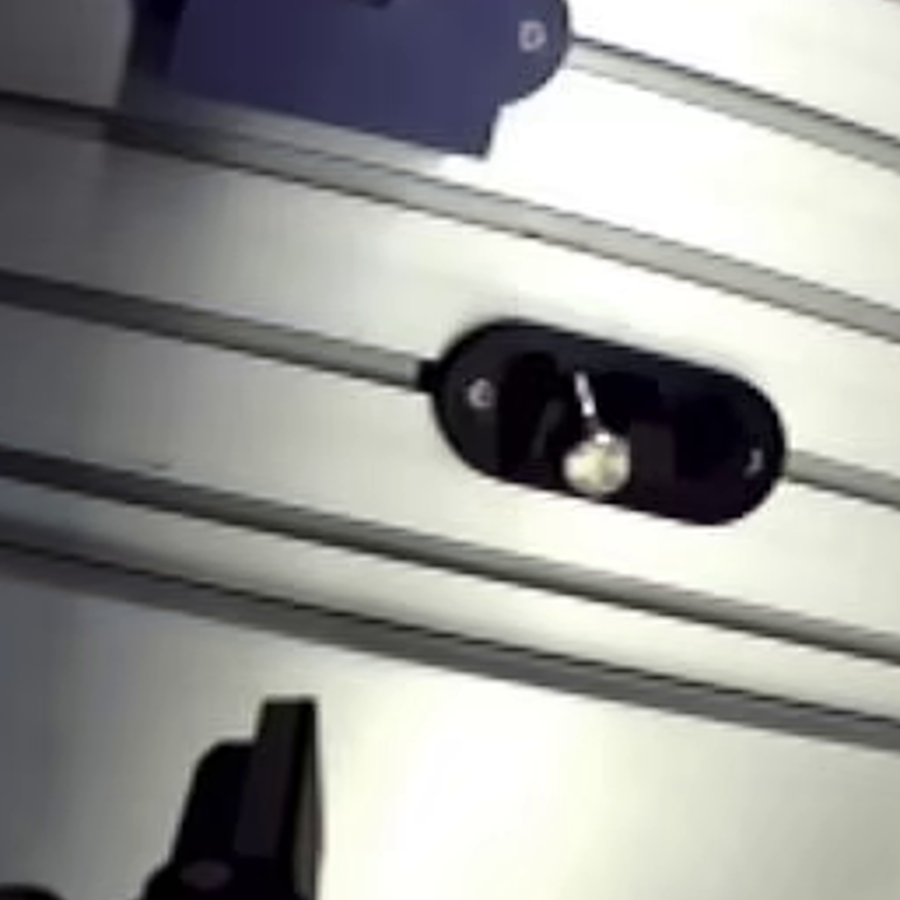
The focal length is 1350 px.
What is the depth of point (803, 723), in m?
0.416
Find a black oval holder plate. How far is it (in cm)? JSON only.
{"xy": [688, 411], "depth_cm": 37.2}
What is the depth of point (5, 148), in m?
0.347
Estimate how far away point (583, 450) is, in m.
0.334
